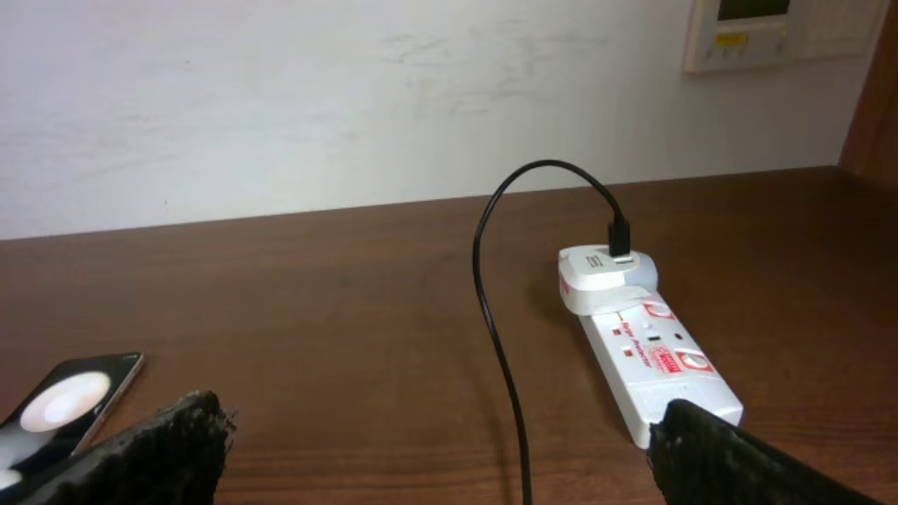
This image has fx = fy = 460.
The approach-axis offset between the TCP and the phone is 6.5 in.
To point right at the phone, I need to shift 11.1 in left and 7.0 in down.
